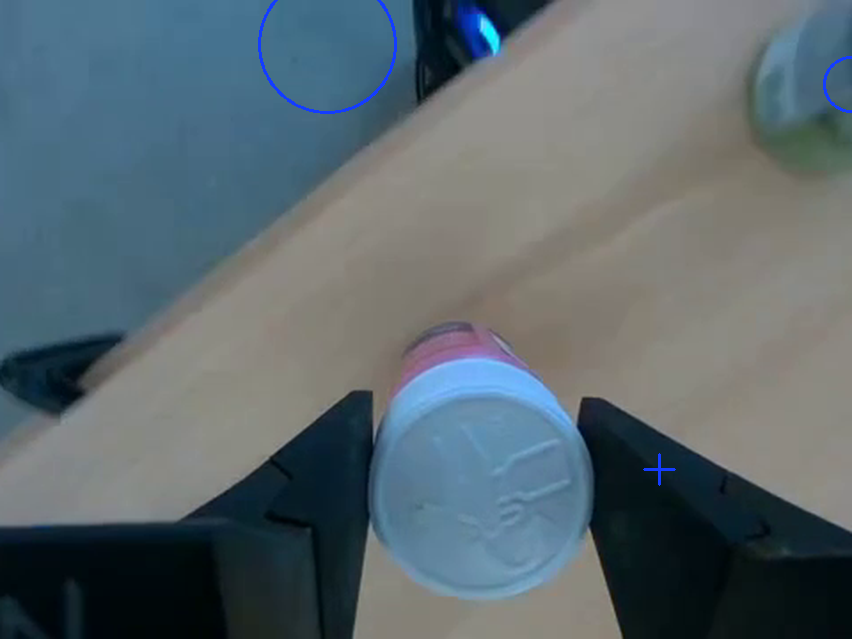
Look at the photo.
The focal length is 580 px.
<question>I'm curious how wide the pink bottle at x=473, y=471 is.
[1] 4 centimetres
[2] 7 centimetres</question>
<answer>[1]</answer>
